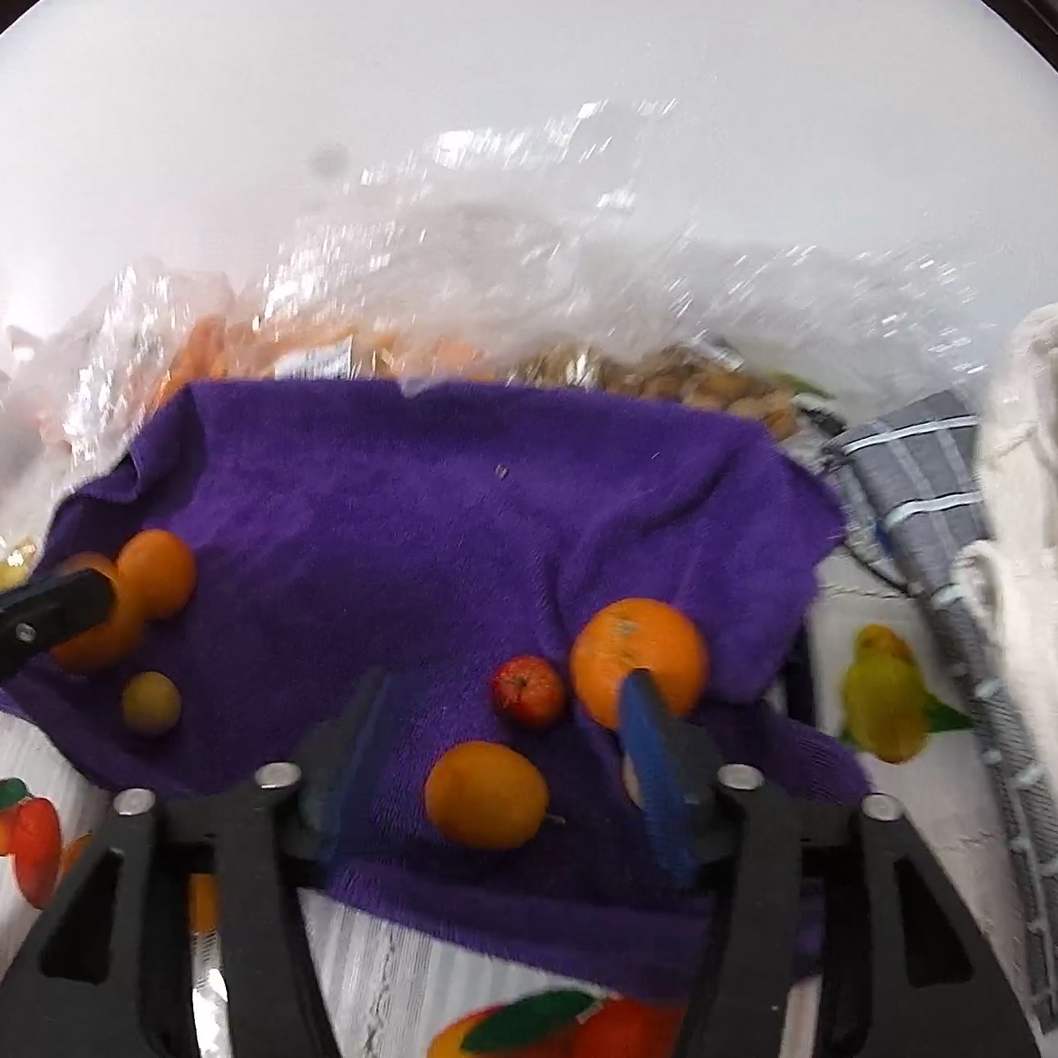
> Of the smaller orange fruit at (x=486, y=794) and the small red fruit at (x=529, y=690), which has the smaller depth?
It's the smaller orange fruit.
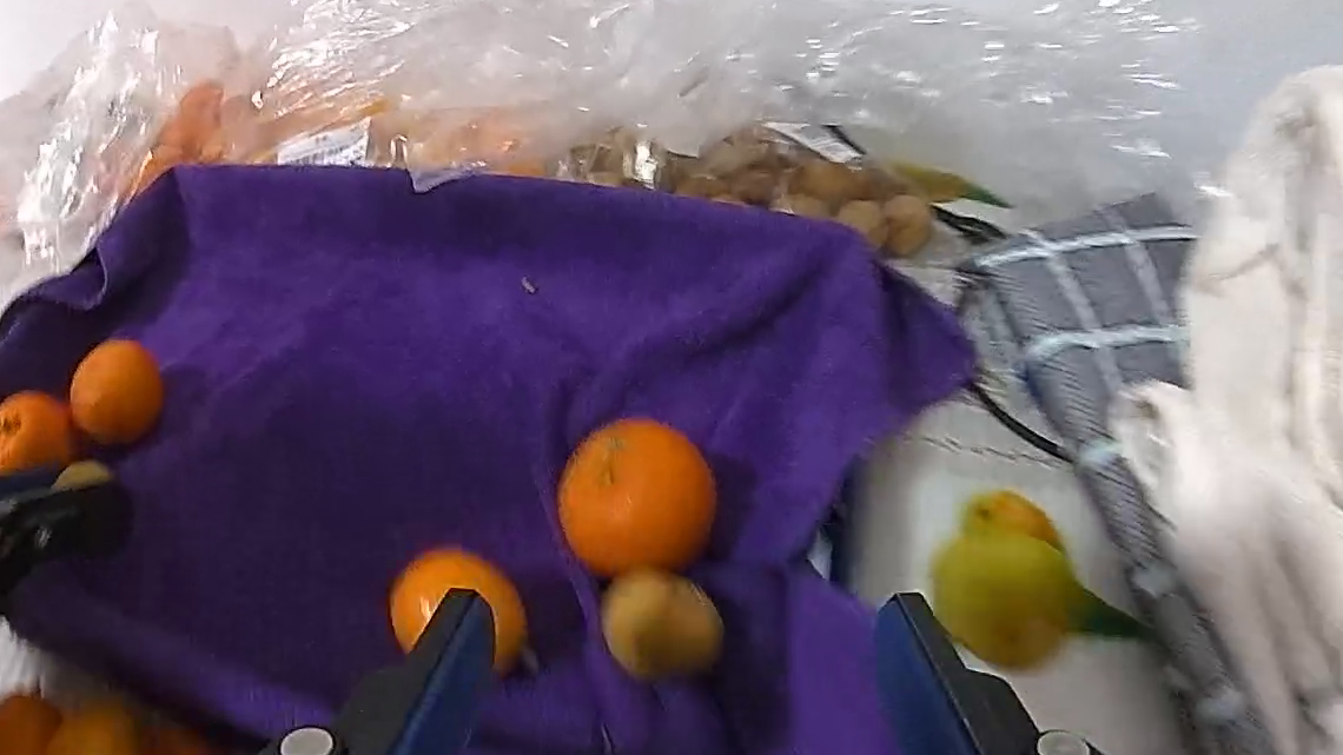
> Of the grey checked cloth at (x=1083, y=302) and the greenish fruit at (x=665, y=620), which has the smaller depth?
It's the greenish fruit.
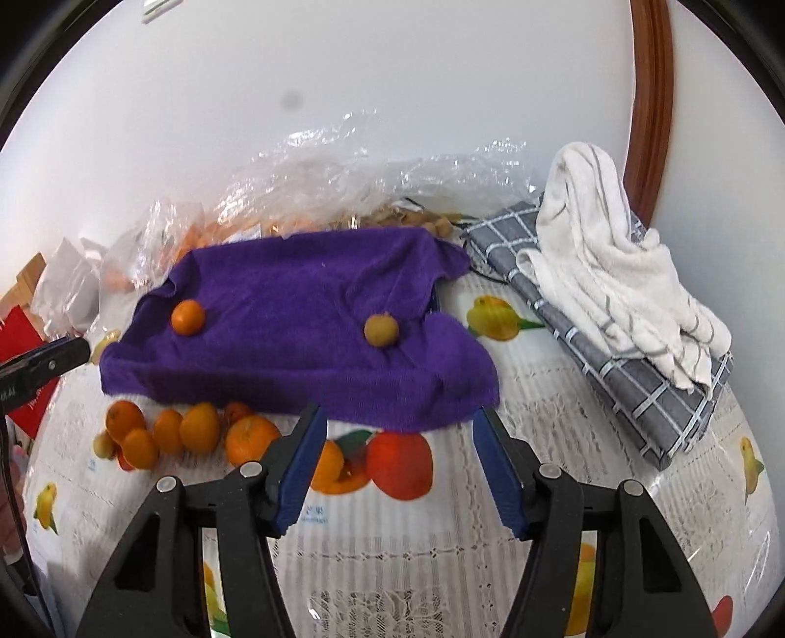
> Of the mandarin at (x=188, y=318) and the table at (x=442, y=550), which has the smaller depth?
It's the table.
